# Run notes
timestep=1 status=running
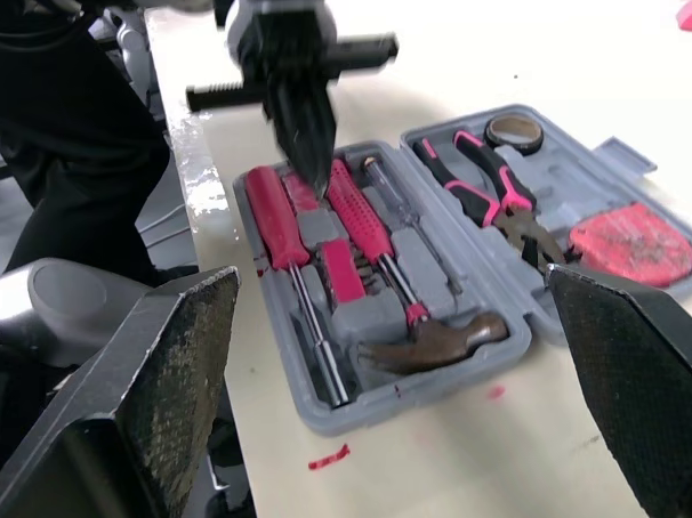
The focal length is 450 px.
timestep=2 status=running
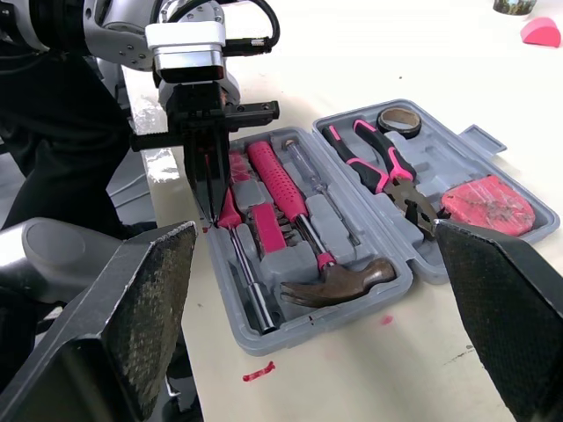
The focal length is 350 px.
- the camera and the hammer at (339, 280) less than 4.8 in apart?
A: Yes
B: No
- B
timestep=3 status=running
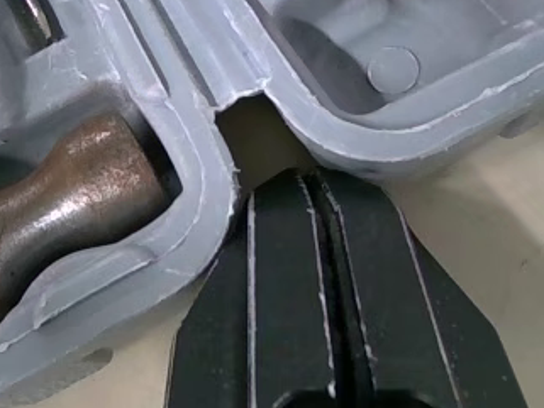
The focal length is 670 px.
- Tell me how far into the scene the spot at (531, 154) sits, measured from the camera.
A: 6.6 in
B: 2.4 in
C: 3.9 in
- C
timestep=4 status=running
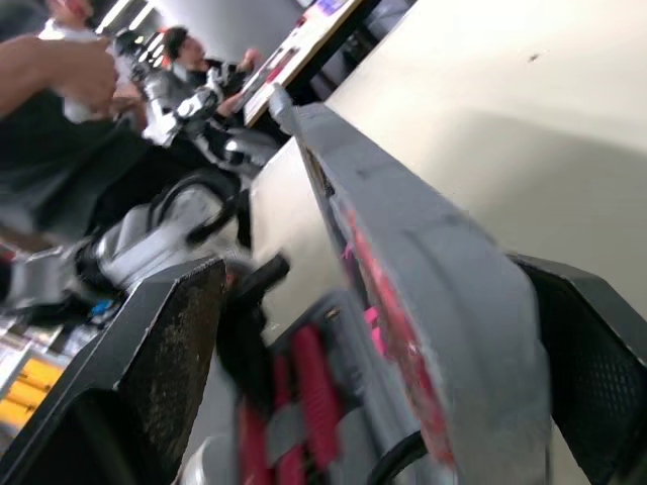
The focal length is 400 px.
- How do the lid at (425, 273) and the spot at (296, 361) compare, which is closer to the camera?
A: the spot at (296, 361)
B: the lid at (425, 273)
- B
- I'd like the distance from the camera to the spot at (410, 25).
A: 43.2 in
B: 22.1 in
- B
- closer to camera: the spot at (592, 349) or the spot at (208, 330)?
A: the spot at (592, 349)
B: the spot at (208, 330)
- A
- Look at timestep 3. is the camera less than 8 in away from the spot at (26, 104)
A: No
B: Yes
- B
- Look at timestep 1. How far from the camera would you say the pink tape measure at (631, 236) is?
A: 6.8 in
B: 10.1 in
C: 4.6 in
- B
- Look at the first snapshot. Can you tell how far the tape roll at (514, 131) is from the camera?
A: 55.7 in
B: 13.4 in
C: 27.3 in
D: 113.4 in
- B
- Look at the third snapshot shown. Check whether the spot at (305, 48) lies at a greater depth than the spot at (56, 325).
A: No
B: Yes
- B
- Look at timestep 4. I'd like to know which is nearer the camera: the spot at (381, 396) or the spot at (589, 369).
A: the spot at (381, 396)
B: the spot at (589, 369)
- B
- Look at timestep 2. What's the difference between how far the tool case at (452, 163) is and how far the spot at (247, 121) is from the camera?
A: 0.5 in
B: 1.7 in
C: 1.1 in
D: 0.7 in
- B
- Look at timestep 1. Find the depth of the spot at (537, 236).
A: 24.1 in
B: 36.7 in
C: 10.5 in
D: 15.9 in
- C
